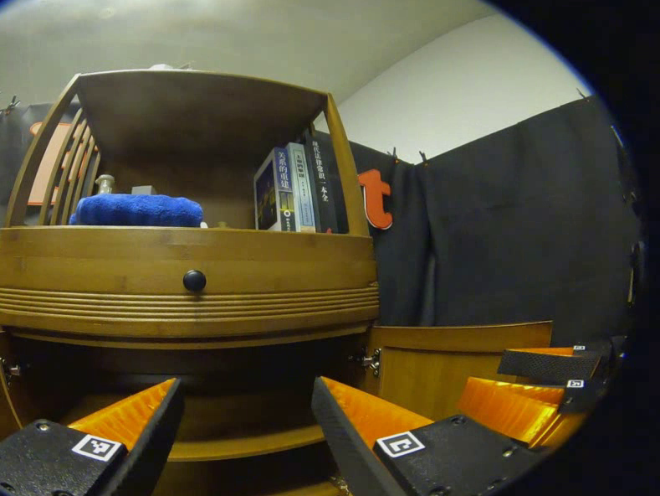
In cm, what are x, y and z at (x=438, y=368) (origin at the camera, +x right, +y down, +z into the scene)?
(14.5, 15.8, 28.0)

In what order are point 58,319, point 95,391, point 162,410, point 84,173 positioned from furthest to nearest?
point 84,173 > point 95,391 > point 58,319 > point 162,410

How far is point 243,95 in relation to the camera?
47.2 cm

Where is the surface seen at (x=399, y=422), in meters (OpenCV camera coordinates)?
(0.036, 0.079, 0.087)

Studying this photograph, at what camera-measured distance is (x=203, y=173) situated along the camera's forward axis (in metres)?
0.639

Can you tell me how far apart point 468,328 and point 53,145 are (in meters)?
1.043

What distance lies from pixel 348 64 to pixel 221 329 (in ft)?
6.233

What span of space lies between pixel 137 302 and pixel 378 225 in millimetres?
940

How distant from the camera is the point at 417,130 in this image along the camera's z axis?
125.1 cm

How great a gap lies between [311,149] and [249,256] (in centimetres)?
35.3

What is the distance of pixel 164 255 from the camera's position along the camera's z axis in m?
0.250

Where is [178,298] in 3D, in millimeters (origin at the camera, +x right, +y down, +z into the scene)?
(-159, 63, 248)

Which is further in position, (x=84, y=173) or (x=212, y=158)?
(x=212, y=158)

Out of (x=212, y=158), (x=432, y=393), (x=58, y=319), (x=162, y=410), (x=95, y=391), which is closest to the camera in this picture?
(x=162, y=410)

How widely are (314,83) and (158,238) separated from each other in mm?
1772

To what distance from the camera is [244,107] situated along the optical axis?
50.8 centimetres

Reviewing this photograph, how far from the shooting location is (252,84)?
0.446 metres

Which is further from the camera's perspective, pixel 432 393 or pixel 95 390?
pixel 95 390

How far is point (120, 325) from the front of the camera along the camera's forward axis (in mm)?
205

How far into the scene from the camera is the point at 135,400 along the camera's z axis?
0.255ft

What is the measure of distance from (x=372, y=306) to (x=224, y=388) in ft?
1.459

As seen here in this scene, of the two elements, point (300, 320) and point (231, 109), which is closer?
point (300, 320)

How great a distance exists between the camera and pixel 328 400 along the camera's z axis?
11.4cm
